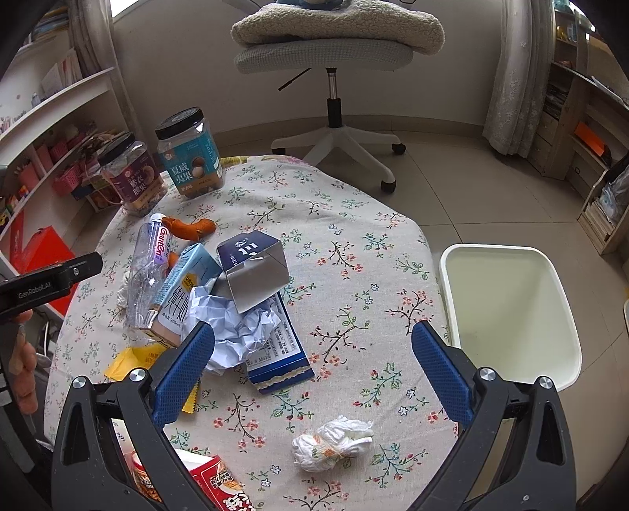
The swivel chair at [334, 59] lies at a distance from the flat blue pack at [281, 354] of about 60.9 centimeters.
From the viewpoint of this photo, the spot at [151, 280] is 24.1 centimeters away.
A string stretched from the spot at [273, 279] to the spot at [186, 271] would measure 10.6 centimeters.
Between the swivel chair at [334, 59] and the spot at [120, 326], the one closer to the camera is the spot at [120, 326].
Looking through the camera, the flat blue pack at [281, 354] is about 20.9 centimeters away.
